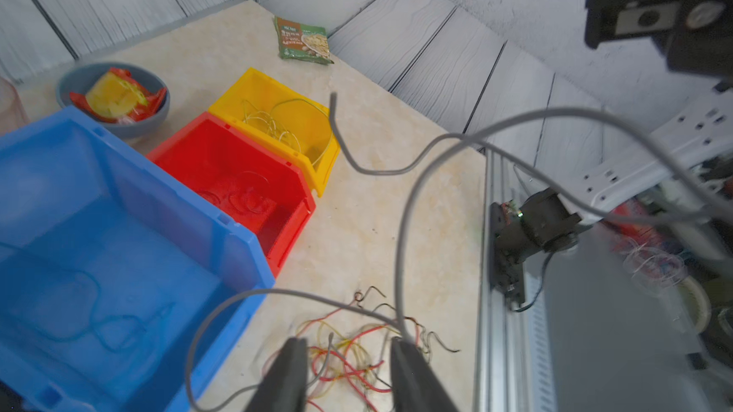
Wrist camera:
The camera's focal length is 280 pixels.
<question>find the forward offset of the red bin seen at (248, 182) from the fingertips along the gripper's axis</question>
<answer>The red bin seen at (248, 182): 29.3 centimetres.</answer>
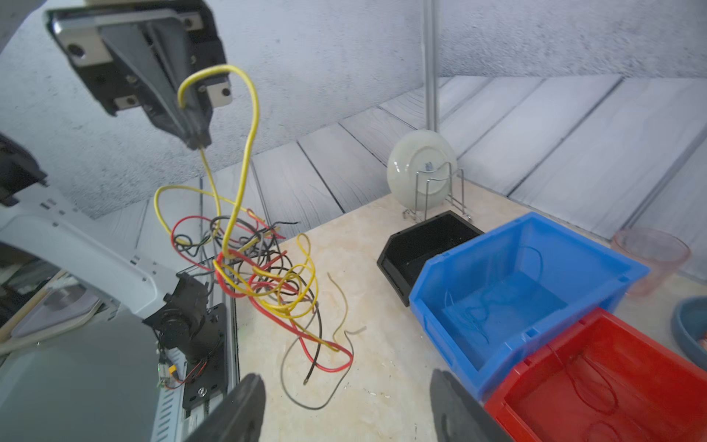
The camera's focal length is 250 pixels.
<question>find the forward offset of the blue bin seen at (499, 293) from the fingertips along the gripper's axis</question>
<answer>The blue bin seen at (499, 293): 27.5 centimetres.</answer>
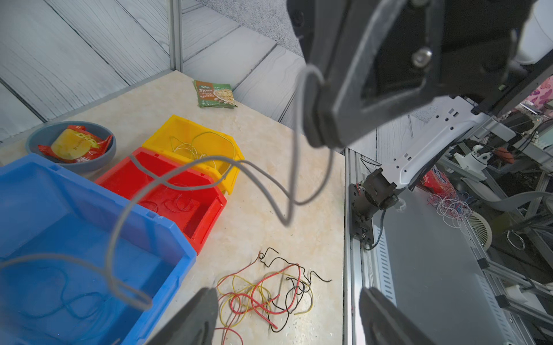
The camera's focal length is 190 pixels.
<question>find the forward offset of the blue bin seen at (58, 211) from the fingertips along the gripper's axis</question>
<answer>The blue bin seen at (58, 211): 18.5 centimetres.</answer>
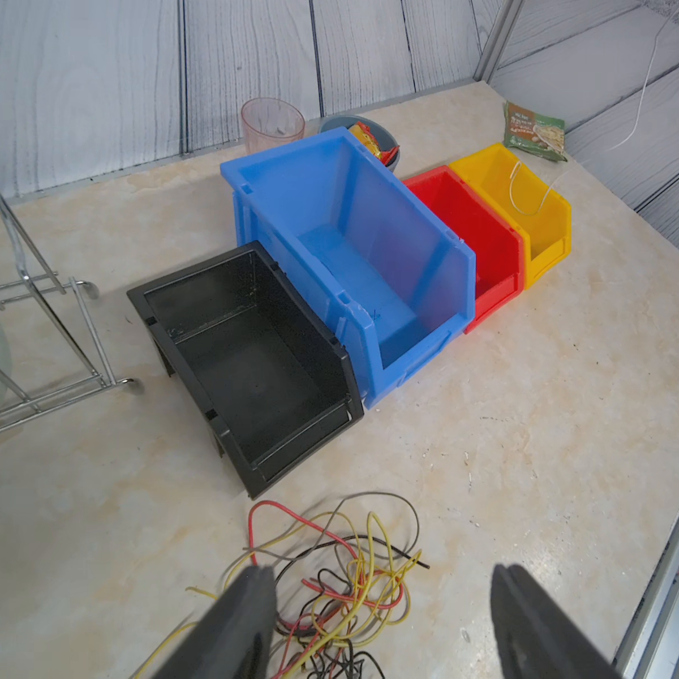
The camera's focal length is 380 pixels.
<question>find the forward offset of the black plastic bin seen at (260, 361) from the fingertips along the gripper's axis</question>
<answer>The black plastic bin seen at (260, 361): 27.3 centimetres.</answer>
